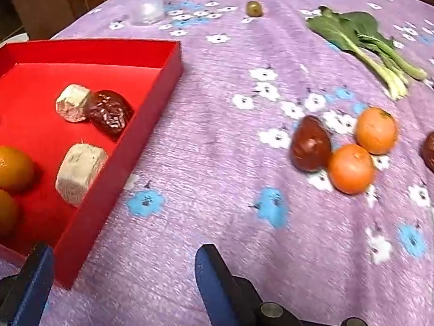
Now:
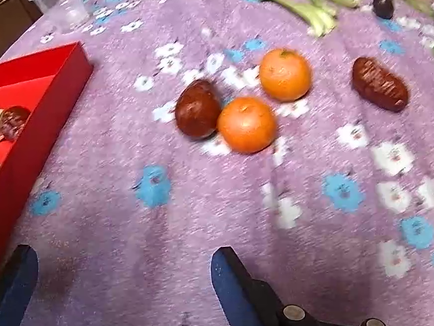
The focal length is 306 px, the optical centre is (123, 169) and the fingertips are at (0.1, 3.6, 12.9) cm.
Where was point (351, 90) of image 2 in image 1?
[418, 156]
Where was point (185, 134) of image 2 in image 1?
[294, 164]
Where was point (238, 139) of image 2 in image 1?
[348, 181]
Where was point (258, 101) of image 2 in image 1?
[367, 152]
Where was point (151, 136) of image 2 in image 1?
[263, 158]
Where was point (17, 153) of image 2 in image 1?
[122, 144]
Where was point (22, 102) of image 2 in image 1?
[114, 87]
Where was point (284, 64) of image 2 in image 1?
[383, 124]
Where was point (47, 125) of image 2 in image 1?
[147, 120]
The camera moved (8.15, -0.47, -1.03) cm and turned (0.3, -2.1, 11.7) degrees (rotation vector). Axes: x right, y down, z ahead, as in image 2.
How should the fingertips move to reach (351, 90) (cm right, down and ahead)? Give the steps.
Match in image 1: (418, 156)
Lens distortion: too large to triangulate
Depth ≈ 15.8 cm
Right of the camera ≈ 15.3 cm
Down from the camera ≈ -5.3 cm
From the fingertips = (right, down, depth) − fingertips = (15.3, -5.3, 15.8) − (0.1, 3.6, 12.9) = (15.2, -8.9, 2.9) cm
Between the fingers? no
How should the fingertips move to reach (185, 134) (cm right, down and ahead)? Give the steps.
Match in image 1: (294, 164)
Lens distortion: too large to triangulate
Depth ≈ 18.3 cm
Right of the camera = (x − centre x) × depth ÷ focal length = (185 − 123) × 18.3 ÷ 306 = 3.7 cm
Down from the camera = (y − centre y) × depth ÷ focal length = (134 − 169) × 18.3 ÷ 306 = -2.1 cm
From the fingertips = (right, down, depth) − fingertips = (3.7, -2.1, 18.3) − (0.1, 3.6, 12.9) = (3.6, -5.7, 5.4) cm
Between the fingers? no
